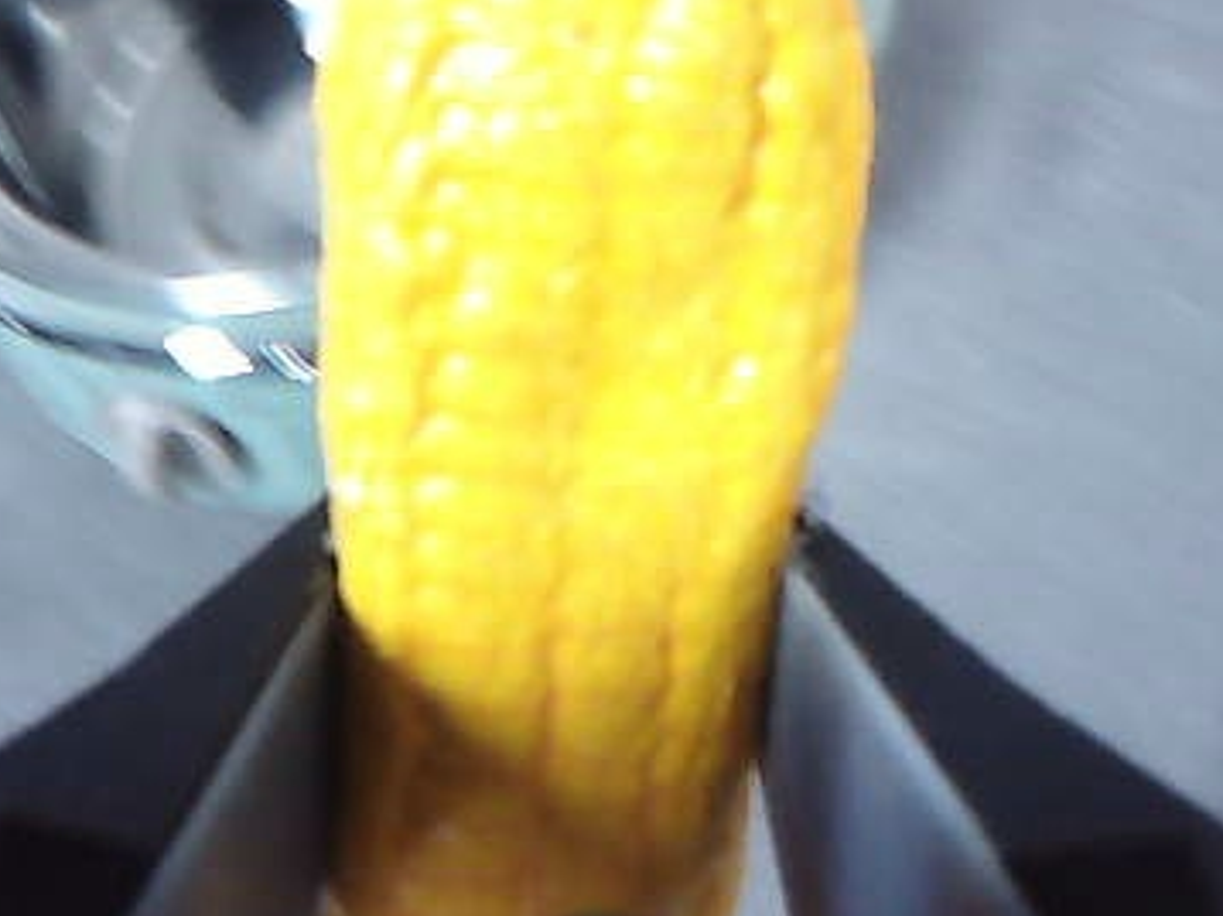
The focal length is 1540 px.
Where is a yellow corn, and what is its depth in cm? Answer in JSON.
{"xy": [596, 93], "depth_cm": 9.6}
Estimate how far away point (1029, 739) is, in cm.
9.1
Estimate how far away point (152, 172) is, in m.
0.477
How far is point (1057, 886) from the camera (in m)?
0.074
